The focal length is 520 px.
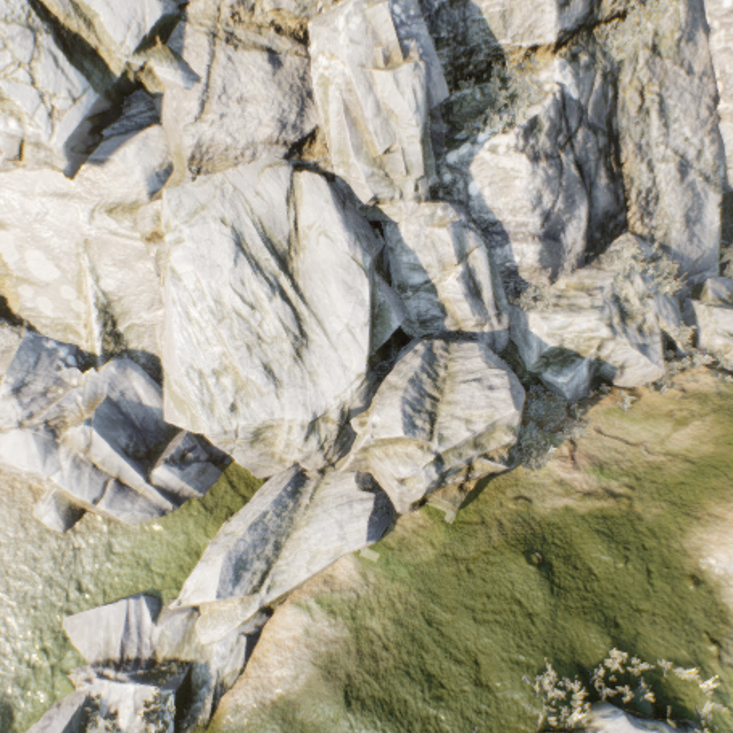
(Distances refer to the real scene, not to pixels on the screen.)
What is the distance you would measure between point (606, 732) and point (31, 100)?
15.5 meters

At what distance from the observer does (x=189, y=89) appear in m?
10.8

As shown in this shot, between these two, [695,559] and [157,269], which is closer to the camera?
[695,559]

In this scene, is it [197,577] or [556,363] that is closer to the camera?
[197,577]

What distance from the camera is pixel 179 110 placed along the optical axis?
10897 millimetres

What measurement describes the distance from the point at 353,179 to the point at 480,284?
3.72 metres

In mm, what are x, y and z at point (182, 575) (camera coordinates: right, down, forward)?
(-4173, 4750, 11504)

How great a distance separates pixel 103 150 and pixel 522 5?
958 centimetres

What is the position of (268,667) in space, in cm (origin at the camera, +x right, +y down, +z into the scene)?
(-199, 606, 1022)

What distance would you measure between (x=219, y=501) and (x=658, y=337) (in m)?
11.2

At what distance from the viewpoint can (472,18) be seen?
37.5 ft

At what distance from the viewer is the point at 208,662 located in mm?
10526

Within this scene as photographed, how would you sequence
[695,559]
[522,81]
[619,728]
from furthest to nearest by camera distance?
[522,81] → [695,559] → [619,728]

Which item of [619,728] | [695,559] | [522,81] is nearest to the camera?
[619,728]

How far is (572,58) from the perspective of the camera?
11.8 metres

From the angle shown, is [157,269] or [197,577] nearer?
[197,577]

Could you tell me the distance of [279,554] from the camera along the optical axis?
11.3 metres

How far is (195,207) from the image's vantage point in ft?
36.9

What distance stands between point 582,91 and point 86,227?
11.7 meters

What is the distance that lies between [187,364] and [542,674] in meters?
9.07

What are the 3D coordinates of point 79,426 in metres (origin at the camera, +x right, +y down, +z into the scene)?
(-6.34, 1.32, 11.20)

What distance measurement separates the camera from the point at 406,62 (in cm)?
1015

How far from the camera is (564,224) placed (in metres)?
12.5
